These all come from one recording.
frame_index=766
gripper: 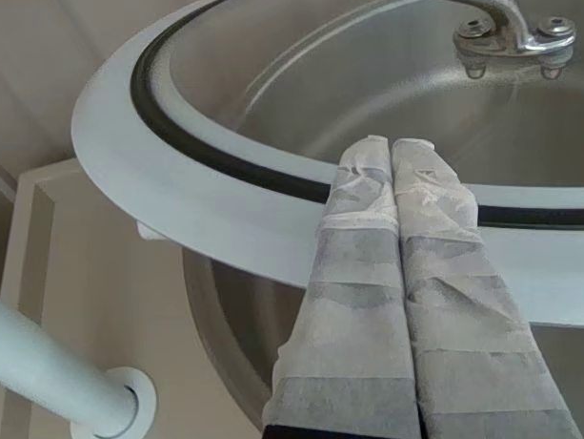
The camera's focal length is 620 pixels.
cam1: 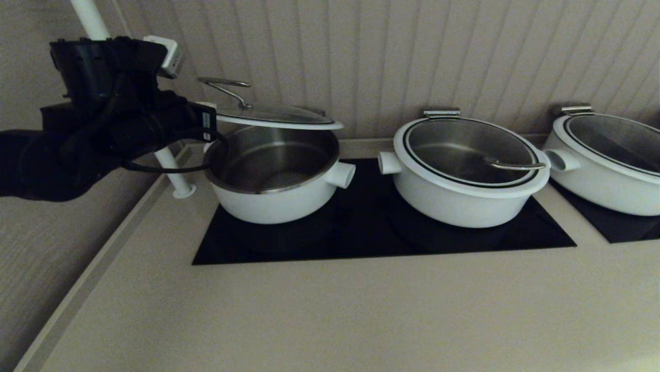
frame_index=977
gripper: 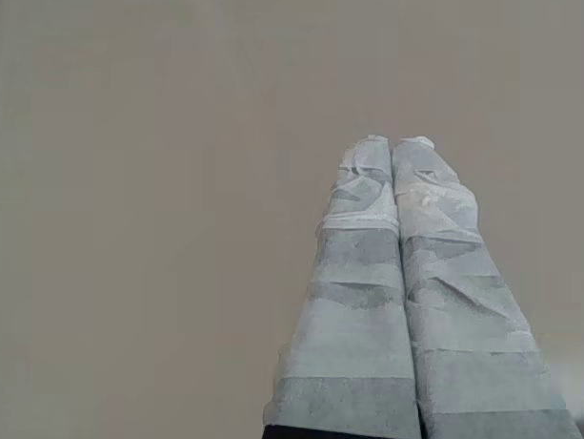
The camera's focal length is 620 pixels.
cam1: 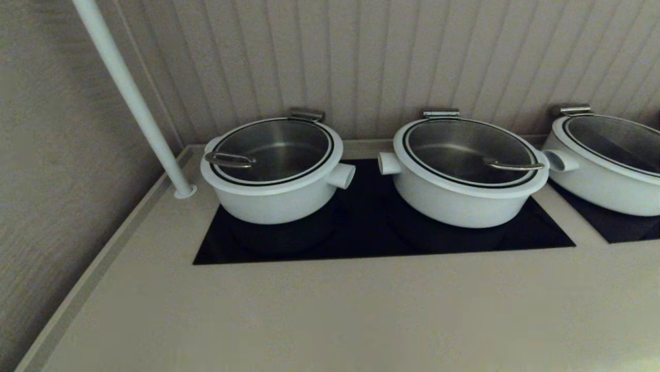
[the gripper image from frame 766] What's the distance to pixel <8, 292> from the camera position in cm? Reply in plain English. The camera is 45.9 cm from pixel <8, 292>.
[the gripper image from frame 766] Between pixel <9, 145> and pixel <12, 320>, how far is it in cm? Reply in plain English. Just about 24.2 cm.
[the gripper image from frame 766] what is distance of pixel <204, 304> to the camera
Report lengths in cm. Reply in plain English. Roughly 30.1 cm.
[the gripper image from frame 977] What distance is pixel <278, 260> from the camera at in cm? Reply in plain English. Depth: 25.9 cm.
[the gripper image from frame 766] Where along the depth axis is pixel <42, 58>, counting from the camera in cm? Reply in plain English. The depth is 44.3 cm.
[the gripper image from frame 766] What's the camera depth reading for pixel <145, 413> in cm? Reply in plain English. Maybe 40.5 cm.
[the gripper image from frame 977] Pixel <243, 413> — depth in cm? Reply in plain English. It's about 23.7 cm away.
